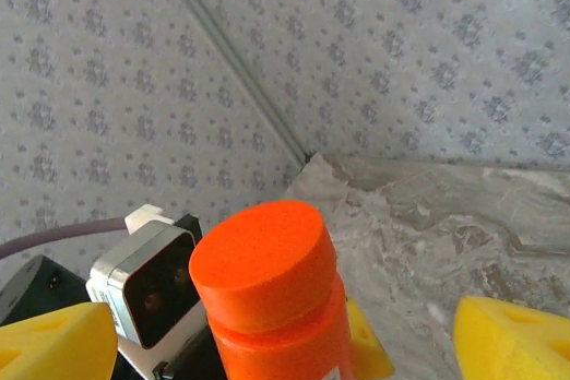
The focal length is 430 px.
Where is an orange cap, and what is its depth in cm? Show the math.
Position in the image: (262, 251)
Endpoints: (201, 299), (328, 236)
Size in the image = sqrt((328 - 201)^2 + (299 - 236)^2) = 142 px
Actual size: about 4.7 cm
Depth = focal length * actual size / size in the image = 430 * 4.7 / 142 = 14.2 cm
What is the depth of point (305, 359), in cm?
14.0
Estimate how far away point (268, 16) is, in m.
0.761
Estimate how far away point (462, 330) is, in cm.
9.0
